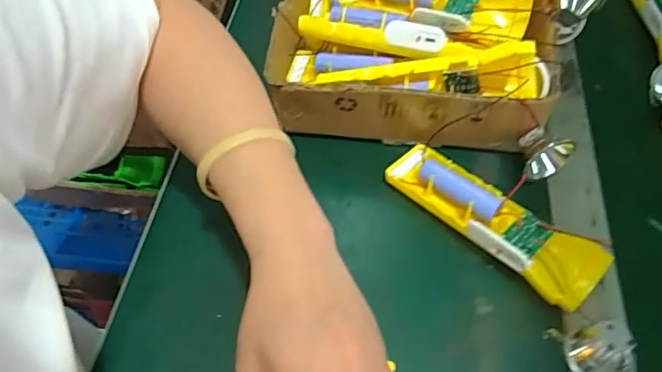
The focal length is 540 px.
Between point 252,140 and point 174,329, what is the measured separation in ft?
0.467

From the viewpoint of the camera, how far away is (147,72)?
0.342 metres

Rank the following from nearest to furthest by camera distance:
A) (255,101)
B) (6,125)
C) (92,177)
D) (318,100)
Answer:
(6,125)
(255,101)
(318,100)
(92,177)

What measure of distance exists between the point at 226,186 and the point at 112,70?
0.087m

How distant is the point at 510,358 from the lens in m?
0.338

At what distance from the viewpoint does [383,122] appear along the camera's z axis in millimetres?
427

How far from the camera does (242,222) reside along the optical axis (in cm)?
31.2

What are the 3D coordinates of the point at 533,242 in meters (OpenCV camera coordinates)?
(0.137, 0.038, 0.357)

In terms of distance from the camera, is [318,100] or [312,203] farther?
[318,100]

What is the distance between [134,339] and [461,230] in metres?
0.234

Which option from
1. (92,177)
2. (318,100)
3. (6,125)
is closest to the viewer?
(6,125)

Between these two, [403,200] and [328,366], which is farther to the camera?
[403,200]

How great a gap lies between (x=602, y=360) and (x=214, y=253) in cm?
26.6

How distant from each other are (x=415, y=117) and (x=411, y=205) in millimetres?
68

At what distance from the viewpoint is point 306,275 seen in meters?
0.283

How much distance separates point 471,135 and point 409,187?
0.233 ft

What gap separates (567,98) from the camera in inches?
18.84

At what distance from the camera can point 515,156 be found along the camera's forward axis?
0.438 metres

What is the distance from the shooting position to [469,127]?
0.422 metres

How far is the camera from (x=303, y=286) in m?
0.279

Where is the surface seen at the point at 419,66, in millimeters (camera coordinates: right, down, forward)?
(66, -86, 399)

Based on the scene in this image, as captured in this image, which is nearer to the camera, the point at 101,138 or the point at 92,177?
the point at 101,138

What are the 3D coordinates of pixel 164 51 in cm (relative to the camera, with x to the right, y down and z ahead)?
(-10.2, -8.3, 34.4)
